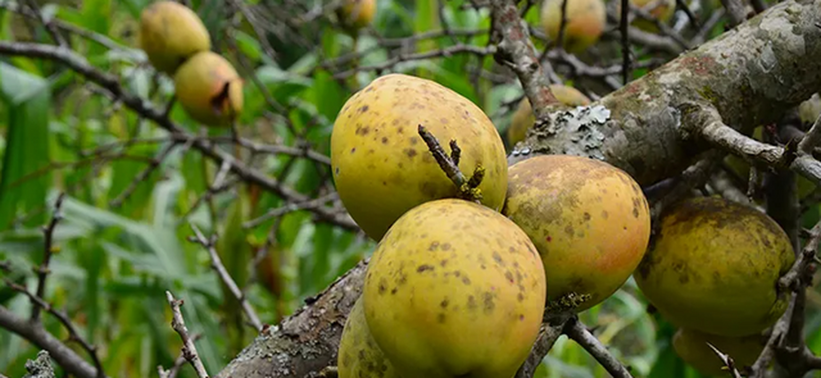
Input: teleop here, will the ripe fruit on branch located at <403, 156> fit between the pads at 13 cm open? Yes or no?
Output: Yes
